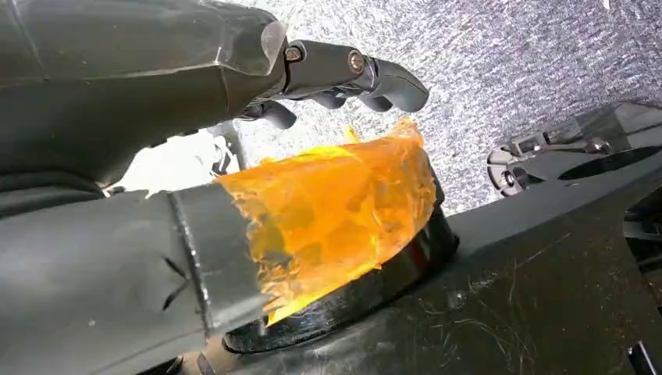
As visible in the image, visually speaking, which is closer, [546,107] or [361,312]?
[361,312]

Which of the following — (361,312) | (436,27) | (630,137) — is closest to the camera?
(361,312)

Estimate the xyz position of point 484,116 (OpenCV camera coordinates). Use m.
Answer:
(0.242, -0.119, 0.547)

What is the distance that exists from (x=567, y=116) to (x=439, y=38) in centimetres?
23.2

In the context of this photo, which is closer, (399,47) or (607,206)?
(607,206)

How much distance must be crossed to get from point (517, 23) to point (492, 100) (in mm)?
112

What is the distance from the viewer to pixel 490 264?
110 millimetres

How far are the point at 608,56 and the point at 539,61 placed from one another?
0.254 feet

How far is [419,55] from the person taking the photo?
59.2 cm

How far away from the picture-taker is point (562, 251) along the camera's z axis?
0.380 ft

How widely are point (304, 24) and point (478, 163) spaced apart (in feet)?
1.605

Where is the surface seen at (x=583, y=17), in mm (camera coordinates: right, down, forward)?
(319, -222, 427)

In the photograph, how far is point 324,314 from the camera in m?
0.103

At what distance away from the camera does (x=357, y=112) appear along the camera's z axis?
0.723 meters

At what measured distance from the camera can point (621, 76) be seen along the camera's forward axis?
41.8cm

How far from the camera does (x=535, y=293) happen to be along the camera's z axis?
11.0cm

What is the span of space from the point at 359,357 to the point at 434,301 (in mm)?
28

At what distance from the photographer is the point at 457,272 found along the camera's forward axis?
10.9cm

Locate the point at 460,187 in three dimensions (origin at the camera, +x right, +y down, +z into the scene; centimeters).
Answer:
(22.8, -0.4, 61.7)

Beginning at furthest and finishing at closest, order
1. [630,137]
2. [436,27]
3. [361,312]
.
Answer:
[436,27] > [630,137] > [361,312]

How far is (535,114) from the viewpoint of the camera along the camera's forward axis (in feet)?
1.620

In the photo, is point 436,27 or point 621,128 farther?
point 436,27

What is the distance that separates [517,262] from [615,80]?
0.460 metres
